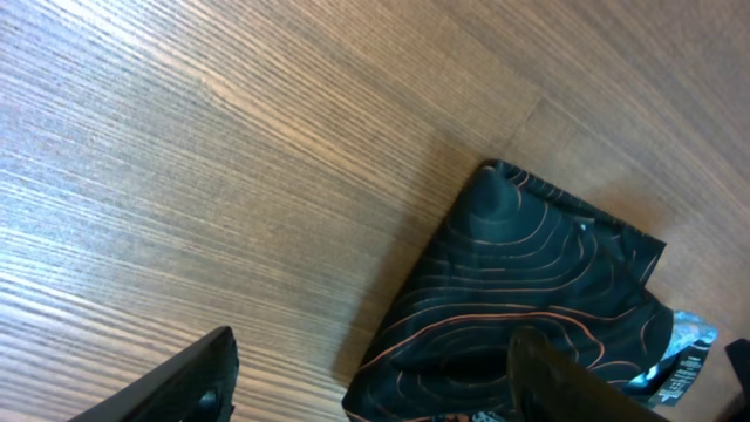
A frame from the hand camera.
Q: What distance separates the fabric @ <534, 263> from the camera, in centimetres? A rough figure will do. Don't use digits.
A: Twenty-six centimetres.
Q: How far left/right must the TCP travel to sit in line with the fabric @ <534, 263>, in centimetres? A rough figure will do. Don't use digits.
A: Eleven centimetres to the right.
